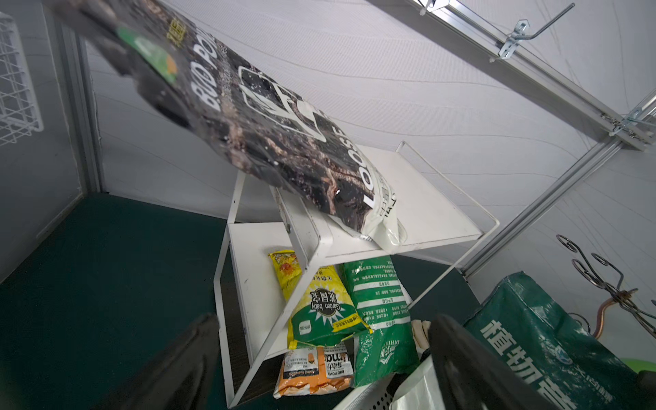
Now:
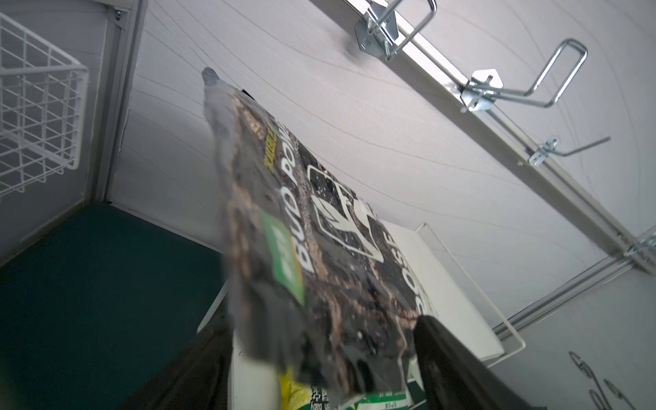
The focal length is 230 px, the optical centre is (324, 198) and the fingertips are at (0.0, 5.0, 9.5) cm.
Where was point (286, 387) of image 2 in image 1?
[283, 278]
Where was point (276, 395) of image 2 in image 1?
[277, 290]
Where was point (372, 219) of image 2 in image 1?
[319, 116]
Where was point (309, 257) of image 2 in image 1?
[218, 105]
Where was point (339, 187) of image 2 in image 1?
[278, 87]
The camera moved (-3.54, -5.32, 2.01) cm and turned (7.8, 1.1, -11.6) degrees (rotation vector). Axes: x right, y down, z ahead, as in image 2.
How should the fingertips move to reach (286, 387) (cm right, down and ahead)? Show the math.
Same point in image 1: (283, 278)
Lens distortion: small, but non-square pixels can throw off triangulation
Estimated depth ≈ 26.0 cm
Right of the camera ≈ -4.2 cm
Down from the camera ≈ 20.0 cm
Offset = (right, down, depth) - fingertips = (-4.2, 20.0, 26.0) - (0.0, 5.0, 9.5) = (-4.2, 15.0, 16.5) cm
Between the fingers? no
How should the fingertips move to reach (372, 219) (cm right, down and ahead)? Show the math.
Same point in image 1: (319, 116)
Lens distortion: small, but non-square pixels can throw off triangulation
Estimated depth ≈ 17.3 cm
Right of the camera = (x - centre x) × depth / focal length = (372 - 324) × 17.3 / 230 = 3.6 cm
Down from the camera = (y - centre y) × depth / focal length = (219 - 198) × 17.3 / 230 = 1.6 cm
Offset = (right, down, depth) - fingertips = (3.6, 1.6, 17.3) - (0.0, 5.0, 9.5) = (3.6, -3.4, 7.8) cm
Between the fingers? no
